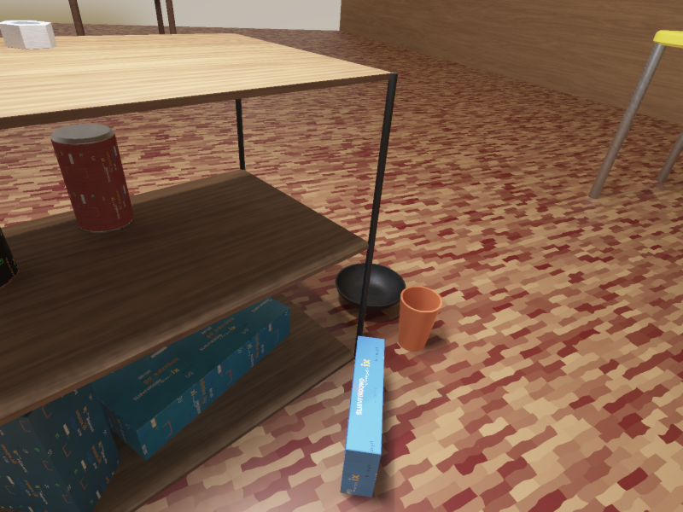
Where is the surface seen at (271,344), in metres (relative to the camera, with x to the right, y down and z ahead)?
(-0.111, 0.141, 0.662)

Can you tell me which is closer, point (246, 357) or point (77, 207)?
point (77, 207)

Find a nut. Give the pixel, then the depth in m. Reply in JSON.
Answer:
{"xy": [27, 34], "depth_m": 0.397}

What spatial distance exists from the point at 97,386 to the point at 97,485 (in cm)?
11.4

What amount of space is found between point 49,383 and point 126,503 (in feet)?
0.701

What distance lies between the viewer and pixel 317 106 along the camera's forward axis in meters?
1.981

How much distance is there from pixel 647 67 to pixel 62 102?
52.77 inches

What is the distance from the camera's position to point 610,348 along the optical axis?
29.05 inches

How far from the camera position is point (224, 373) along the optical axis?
58.0 cm

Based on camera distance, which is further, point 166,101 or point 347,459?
point 347,459

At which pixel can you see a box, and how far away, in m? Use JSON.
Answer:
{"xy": [364, 419], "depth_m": 0.478}

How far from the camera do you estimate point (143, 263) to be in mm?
484

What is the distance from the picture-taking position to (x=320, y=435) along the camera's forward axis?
55.8 cm

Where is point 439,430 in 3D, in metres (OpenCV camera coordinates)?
(0.136, 0.242, 0.577)

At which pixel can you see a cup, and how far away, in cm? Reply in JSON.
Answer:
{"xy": [417, 320], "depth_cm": 64.9}

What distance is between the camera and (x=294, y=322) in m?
0.725

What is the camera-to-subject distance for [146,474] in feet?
1.618

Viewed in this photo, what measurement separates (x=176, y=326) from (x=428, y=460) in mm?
363

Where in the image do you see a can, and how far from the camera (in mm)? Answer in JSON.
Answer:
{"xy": [93, 177], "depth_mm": 488}

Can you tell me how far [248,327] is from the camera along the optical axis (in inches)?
24.61

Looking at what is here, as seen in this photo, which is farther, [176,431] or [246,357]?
[246,357]
